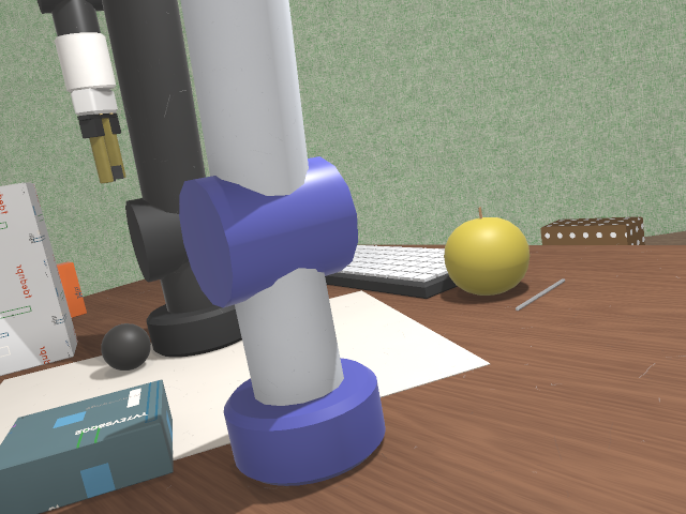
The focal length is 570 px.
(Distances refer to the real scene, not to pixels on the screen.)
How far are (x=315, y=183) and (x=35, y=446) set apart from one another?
200 mm

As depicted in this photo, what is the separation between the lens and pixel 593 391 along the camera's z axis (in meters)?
0.313

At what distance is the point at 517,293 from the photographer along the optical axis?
51.2cm

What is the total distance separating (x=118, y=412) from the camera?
32.4 centimetres

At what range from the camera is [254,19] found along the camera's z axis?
0.785 feet

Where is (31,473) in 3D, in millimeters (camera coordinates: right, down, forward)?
(-154, 108, 285)

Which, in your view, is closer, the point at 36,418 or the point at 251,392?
the point at 251,392

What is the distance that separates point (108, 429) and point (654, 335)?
33.4cm

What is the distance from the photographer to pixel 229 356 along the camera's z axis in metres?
0.481

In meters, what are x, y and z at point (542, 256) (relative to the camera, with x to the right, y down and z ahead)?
(0.219, -0.001, 0.629)

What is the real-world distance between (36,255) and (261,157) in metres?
0.389

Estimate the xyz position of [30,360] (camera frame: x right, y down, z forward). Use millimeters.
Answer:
(-301, 99, 553)

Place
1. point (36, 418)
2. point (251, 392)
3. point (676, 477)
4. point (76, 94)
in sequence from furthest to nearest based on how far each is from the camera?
1. point (76, 94)
2. point (36, 418)
3. point (251, 392)
4. point (676, 477)

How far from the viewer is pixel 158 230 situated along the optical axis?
48.1cm

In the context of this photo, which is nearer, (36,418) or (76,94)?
(36,418)

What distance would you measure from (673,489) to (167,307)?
42.0cm

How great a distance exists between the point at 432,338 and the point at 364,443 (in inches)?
6.68

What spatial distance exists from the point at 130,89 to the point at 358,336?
26.9 cm

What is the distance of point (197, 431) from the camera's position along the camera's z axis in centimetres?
35.1

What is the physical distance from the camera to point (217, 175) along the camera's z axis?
26.3cm

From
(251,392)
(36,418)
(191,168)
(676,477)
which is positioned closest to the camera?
(676,477)

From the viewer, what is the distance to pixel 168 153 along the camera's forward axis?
1.551 ft

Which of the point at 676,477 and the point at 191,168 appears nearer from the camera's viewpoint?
the point at 676,477
